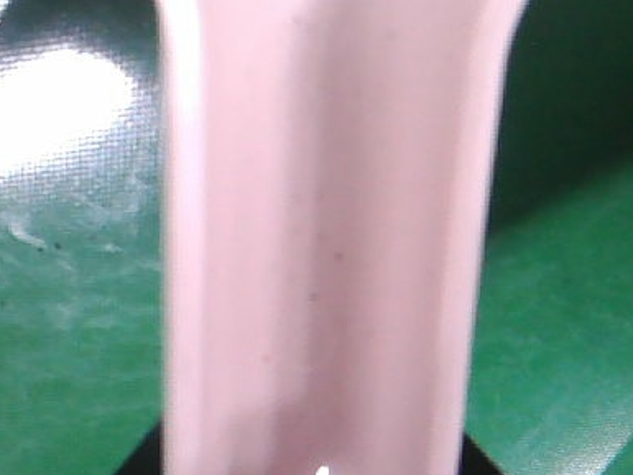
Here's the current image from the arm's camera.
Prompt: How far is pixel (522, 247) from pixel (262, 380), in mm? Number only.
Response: 79

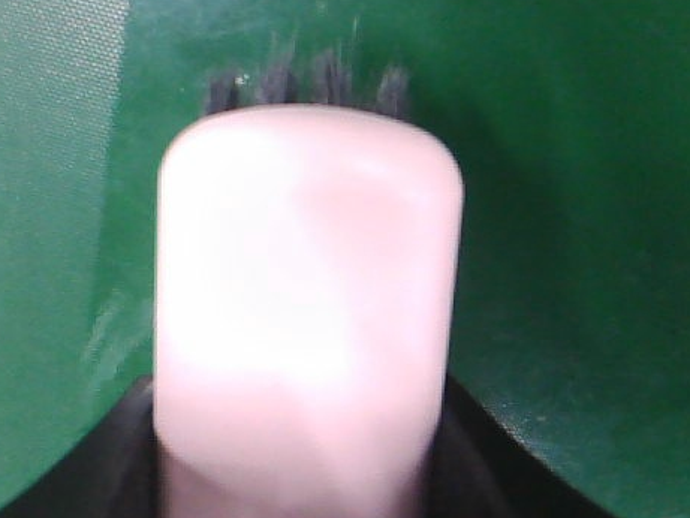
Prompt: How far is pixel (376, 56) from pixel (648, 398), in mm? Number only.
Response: 113

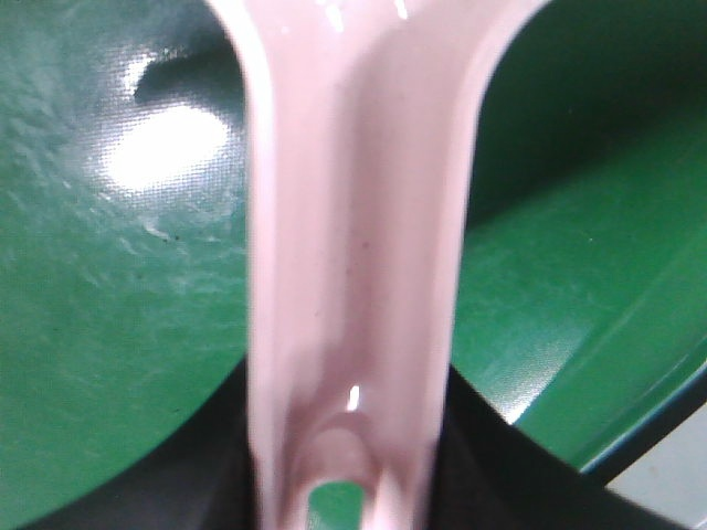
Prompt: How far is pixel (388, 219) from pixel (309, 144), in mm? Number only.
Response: 22

